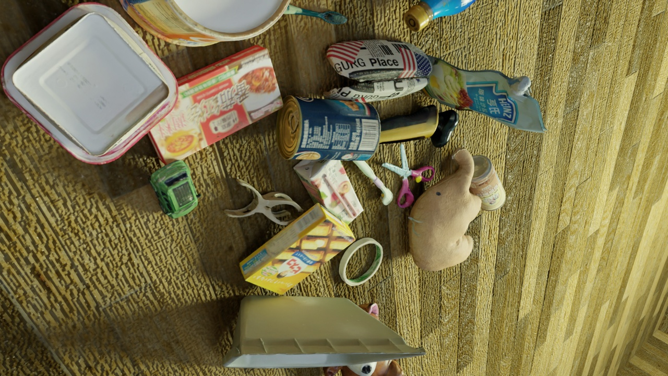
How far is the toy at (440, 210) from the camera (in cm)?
82.9
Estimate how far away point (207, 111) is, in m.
0.51
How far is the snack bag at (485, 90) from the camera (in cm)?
65.7
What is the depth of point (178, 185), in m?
0.50
